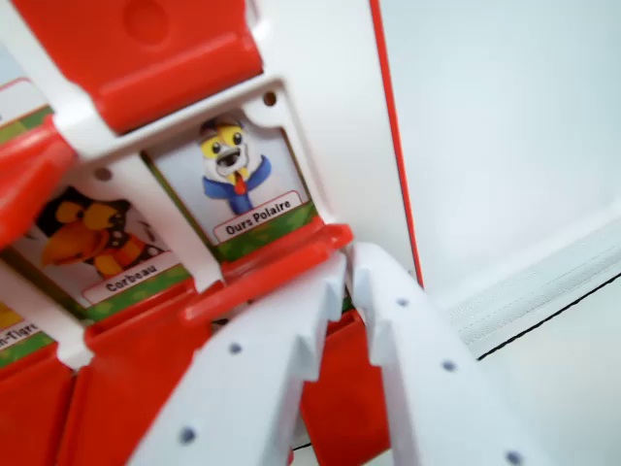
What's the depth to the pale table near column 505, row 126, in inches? 4.0 inches.
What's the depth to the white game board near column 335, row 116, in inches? 2.5 inches.
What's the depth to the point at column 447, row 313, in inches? 4.7 inches.
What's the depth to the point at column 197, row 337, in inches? 2.7 inches.
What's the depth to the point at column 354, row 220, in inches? 3.1 inches.
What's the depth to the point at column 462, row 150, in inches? 3.9 inches.
